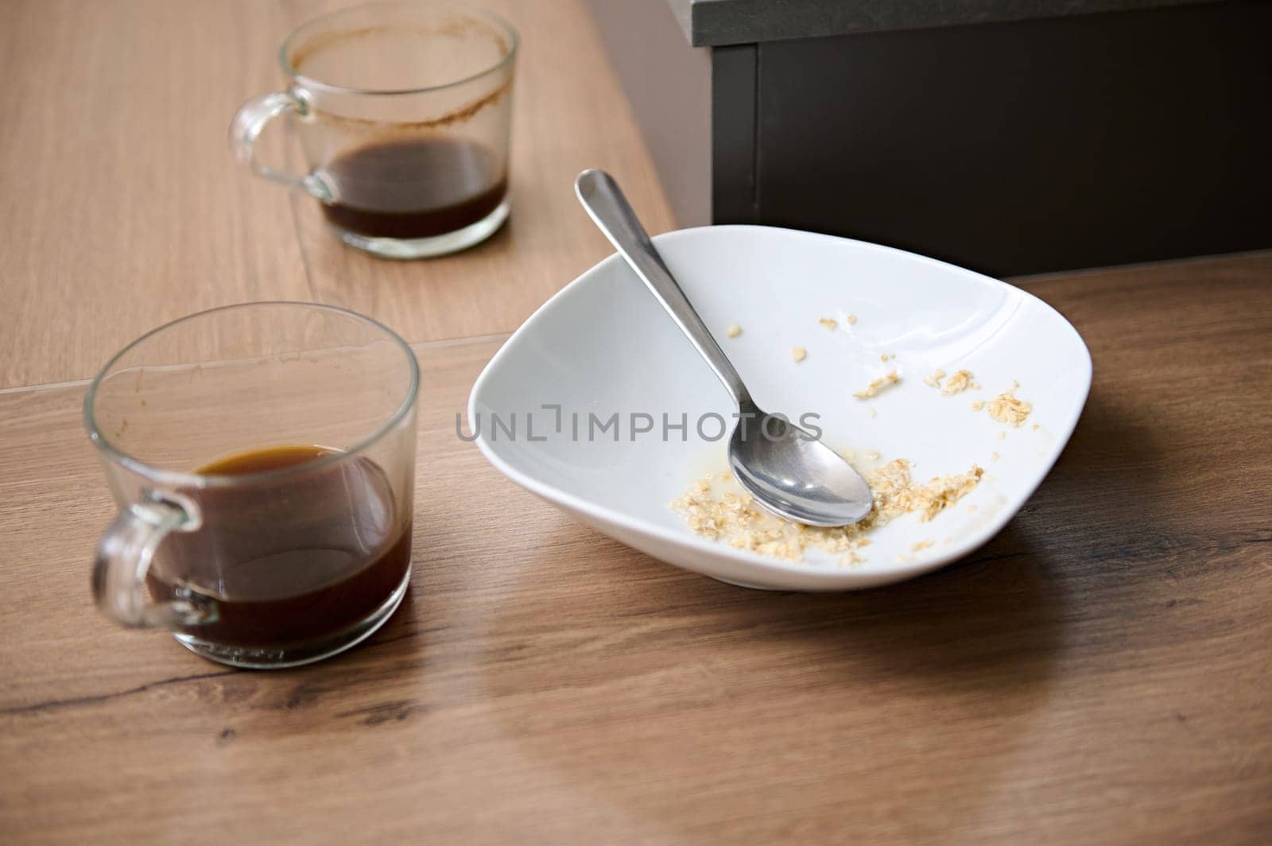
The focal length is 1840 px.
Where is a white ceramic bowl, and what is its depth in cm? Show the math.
Position in the image: (779, 318)
Opposite edges: (468, 405), (1089, 385)
Span in the image = √((1089 - 468)² + (405 - 385)²) = 621 px
Real span ≈ 19.8 cm
Depth = focal length × real span / span in the image = 1840 × 19.8 / 621 = 58.7 cm
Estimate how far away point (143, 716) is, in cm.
50.0
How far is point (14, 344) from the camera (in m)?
0.65
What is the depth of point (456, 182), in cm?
69.3
